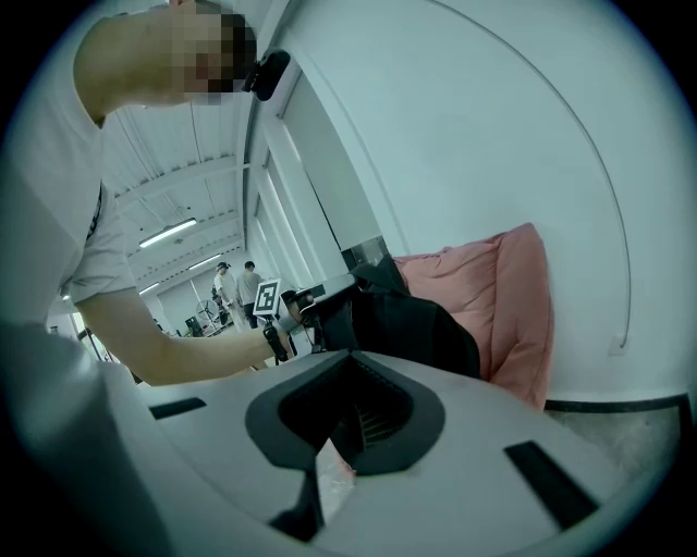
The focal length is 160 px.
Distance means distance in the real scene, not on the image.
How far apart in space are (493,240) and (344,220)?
106.4 cm

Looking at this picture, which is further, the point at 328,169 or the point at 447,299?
the point at 328,169

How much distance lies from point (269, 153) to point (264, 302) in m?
2.46

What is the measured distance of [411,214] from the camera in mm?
644

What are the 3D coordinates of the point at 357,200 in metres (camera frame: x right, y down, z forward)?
(0.040, -0.510, 1.092)

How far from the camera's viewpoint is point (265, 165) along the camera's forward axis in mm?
2003

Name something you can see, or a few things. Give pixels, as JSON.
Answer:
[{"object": "backpack", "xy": [419, 327]}]

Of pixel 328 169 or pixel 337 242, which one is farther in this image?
pixel 337 242

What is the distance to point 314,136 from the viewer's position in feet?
3.60

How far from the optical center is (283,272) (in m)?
3.46

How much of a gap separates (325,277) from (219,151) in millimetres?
2354

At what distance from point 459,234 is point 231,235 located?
569.7cm

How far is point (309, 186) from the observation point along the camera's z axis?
4.648 feet

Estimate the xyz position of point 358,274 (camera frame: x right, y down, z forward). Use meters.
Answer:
(0.011, 0.002, 0.269)

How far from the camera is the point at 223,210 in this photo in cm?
319.4

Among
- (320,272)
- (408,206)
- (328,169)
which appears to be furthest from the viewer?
(320,272)

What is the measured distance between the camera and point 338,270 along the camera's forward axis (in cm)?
153.6

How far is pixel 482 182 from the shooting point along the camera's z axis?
389mm
